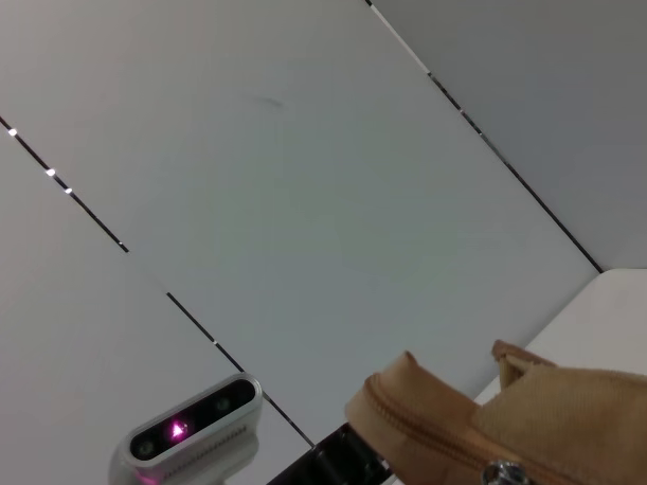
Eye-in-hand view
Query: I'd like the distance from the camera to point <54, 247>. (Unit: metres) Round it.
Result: 0.71
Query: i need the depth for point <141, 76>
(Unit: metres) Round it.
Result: 0.72
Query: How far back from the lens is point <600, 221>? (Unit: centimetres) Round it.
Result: 73
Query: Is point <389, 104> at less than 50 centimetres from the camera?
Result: No.
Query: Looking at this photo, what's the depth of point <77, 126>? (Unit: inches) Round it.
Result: 28
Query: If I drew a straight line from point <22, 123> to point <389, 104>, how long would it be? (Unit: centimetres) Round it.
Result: 41
